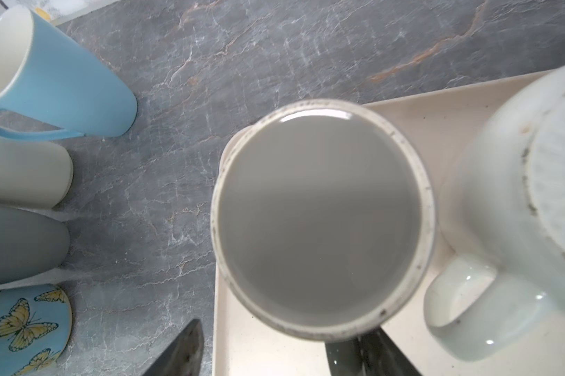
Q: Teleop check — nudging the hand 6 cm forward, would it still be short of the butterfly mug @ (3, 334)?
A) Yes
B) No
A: A
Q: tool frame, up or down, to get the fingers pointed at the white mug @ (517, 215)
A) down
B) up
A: B
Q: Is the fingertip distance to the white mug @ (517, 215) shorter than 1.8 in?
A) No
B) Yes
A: A
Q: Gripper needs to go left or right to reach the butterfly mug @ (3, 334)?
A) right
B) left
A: B
